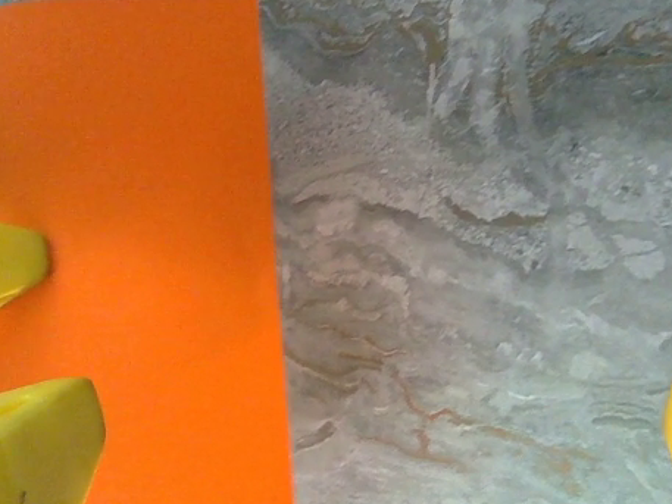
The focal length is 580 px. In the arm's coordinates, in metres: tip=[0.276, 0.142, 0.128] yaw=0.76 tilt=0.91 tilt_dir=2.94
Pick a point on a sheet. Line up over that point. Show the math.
Sheet: pixel (128, 215)
Spot straight below the gripper: (597, 368)
Offset right in the image ≈ -0.108 m
Offset up in the image ≈ 0.049 m
Image right, in the arm's axes = (cos(yaw), sin(yaw)) = (cos(0.76), sin(0.76)) = (0.725, 0.689)
Image up, in the arm's axes = (-sin(yaw), cos(yaw)) = (-0.689, 0.725)
Move = offset right * image right + offset up * image up = -0.108 * (0.725, 0.689) + 0.049 * (-0.689, 0.725) = (-0.112, -0.039) m
Target = tip + move = (0.276, 0.142) + (-0.112, -0.039) = (0.164, 0.103) m
Distance to move = sqrt((-0.112)^2 + (-0.039)^2) = 0.119 m
Lined up already (within 0.02 m)? 0.119 >= 0.02, so no
